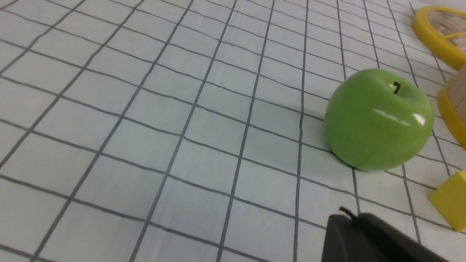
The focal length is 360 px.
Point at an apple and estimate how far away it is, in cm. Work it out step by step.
Location: (378, 119)
Endpoints: (333, 93), (420, 150)
Size in pixels = √((420 − 333)² + (150 − 93)²) = 104 px
True size ≈ 7.5 cm
Depth = focal length × true size / size in pixels = 360 × 7.5 / 104 = 26.0 cm
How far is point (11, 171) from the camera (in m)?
0.220
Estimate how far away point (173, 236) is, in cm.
21.9
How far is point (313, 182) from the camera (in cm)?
28.0
